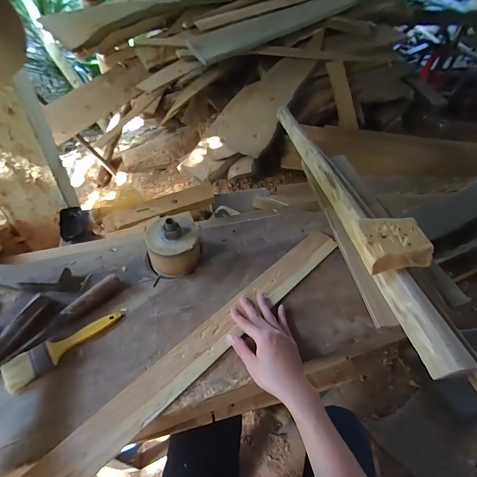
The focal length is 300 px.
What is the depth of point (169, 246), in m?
0.535
